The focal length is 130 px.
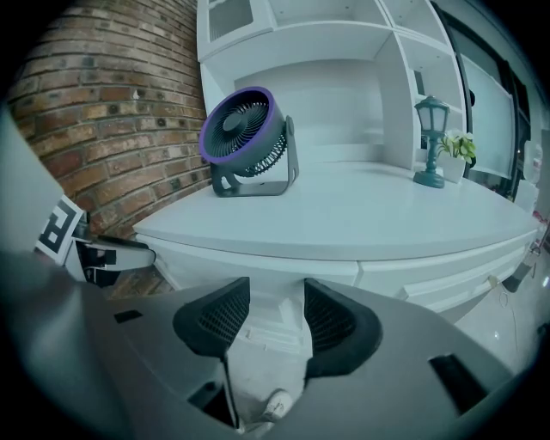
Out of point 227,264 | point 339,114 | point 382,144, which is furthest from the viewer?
point 339,114

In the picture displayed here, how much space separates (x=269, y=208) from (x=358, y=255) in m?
0.114

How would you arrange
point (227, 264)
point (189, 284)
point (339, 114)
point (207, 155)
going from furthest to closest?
point (339, 114)
point (207, 155)
point (189, 284)
point (227, 264)

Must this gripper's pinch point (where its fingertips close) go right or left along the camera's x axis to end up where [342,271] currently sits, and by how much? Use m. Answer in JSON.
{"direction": "right", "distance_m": 0.057}

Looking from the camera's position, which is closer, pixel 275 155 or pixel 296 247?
pixel 296 247

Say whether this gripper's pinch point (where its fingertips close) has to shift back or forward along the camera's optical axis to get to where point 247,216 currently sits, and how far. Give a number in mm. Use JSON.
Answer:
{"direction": "forward", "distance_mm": 46}

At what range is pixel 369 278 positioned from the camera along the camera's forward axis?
3.54 inches

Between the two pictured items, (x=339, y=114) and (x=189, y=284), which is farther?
(x=339, y=114)

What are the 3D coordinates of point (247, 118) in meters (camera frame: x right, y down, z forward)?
(-0.047, -0.158, 0.179)

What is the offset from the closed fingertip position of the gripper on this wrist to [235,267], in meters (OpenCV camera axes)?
(-0.034, -0.002, 0.013)

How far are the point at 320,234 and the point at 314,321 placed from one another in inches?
2.87

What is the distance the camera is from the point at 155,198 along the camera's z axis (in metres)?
0.338

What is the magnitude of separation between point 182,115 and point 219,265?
62.9cm

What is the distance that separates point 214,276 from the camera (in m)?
0.133

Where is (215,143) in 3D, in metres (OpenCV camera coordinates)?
(-0.110, -0.131, 0.203)

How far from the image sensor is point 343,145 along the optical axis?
50.7 centimetres

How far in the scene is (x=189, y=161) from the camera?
462 mm

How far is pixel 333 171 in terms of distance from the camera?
1.070 ft

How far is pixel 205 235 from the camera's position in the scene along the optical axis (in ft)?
0.441

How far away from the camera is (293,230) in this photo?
0.376ft

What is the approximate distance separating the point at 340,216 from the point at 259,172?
159 mm

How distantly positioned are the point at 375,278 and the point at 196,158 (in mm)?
671

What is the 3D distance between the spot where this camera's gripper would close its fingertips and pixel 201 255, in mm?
78

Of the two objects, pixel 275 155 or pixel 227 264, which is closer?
pixel 227 264

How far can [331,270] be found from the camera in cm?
9.2

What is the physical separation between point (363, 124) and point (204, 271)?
822 mm

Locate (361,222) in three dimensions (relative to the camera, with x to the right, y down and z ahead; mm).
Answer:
(79, 6, 109)
